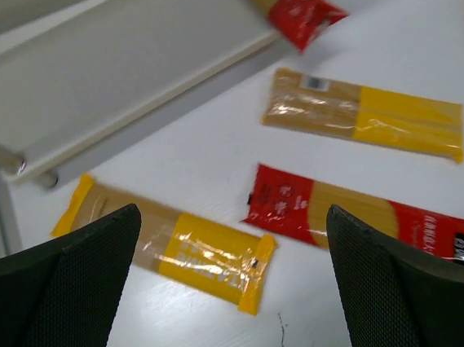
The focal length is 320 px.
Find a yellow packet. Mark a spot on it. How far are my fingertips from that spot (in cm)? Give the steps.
Where the fingertips would meet: pixel (230, 209), depth ≈ 14.9 cm
Yellow packet: pixel (219, 260), depth ≈ 38.7 cm
Ahead = object depth - fingertip depth = 38.7 - 14.9 = 23.8 cm
Right of the fingertips ≈ -2.3 cm
Down from the fingertips ≈ 8.7 cm
Distance = √(ahead² + right² + down²) = √(23.8² + (-2.3)² + 8.7²) = 25.4 cm
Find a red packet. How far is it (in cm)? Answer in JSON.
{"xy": [289, 204], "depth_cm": 40.6}
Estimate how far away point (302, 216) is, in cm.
39.8
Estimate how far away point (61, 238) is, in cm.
10.3
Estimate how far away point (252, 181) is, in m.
0.440
